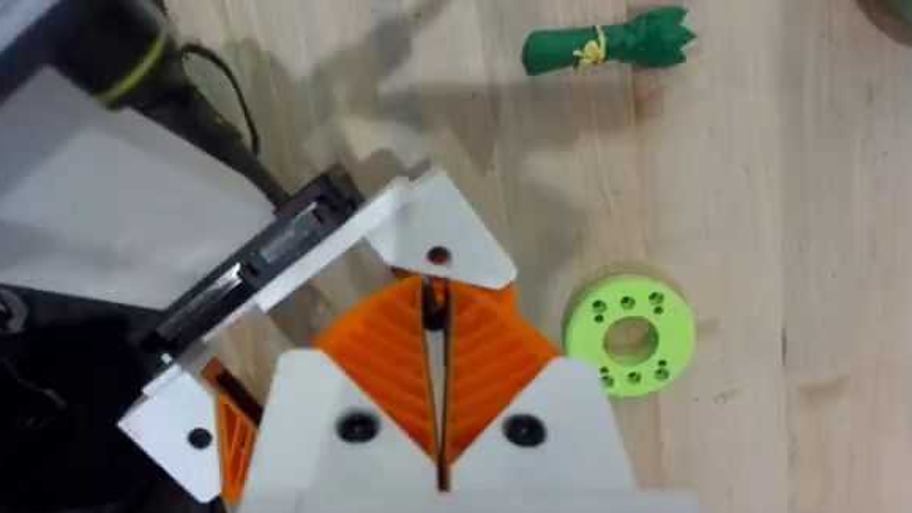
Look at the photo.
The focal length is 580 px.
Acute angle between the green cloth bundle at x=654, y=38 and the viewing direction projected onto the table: 89 degrees
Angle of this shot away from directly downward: 14 degrees
